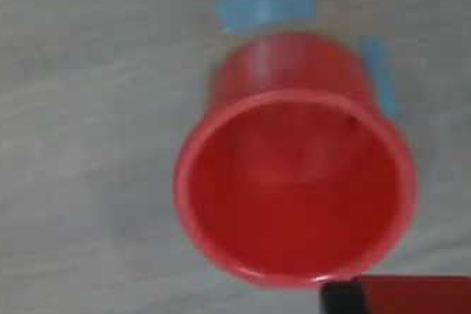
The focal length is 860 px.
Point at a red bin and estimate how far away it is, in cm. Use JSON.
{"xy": [295, 179], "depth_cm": 40.9}
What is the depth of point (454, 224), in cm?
43.3
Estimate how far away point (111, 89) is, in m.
0.41
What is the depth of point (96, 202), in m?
0.43
